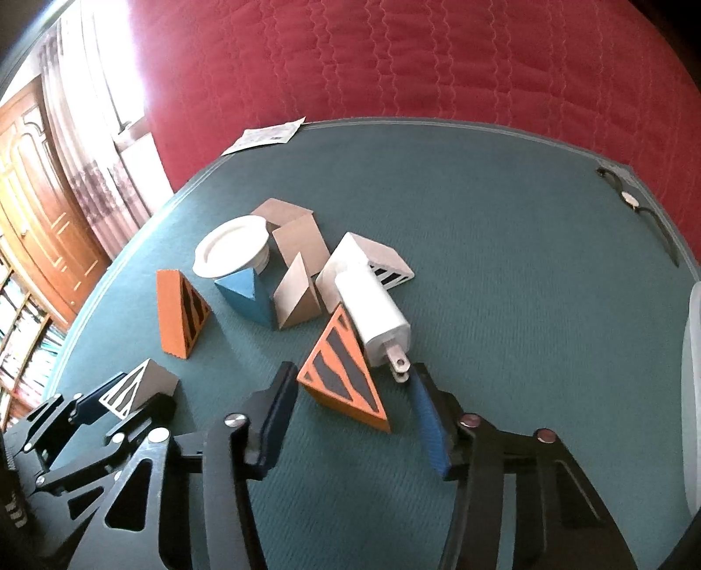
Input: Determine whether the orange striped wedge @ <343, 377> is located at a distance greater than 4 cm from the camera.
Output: yes
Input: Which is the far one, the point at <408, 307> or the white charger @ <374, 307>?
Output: the point at <408, 307>
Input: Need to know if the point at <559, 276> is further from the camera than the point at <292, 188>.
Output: no
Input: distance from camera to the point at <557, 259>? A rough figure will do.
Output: 16 cm
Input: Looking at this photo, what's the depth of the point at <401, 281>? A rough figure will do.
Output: 16 cm
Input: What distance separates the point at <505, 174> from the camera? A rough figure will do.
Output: 23 cm
